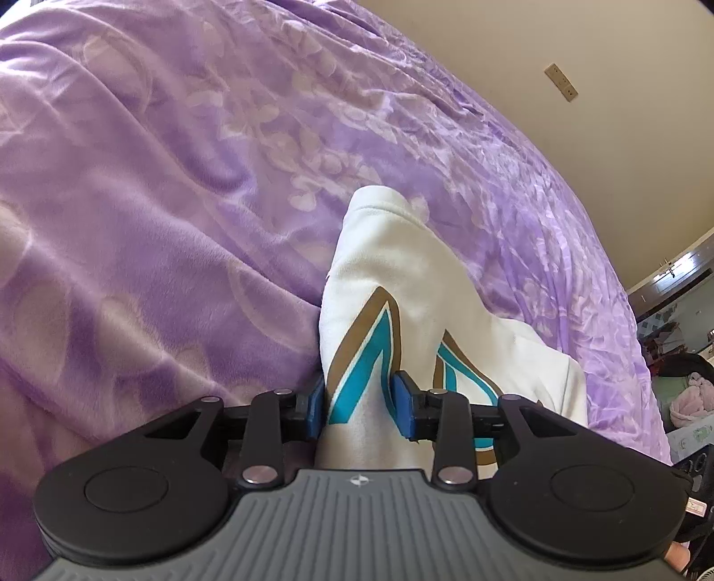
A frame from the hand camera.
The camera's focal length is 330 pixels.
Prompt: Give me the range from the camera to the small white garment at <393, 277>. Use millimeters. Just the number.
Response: 186

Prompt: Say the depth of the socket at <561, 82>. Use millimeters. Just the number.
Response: 1330

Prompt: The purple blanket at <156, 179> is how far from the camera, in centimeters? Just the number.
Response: 13.7

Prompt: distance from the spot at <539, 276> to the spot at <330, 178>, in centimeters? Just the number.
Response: 34.1

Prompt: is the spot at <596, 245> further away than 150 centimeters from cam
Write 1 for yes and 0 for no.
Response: 0

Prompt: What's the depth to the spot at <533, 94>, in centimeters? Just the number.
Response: 143.8

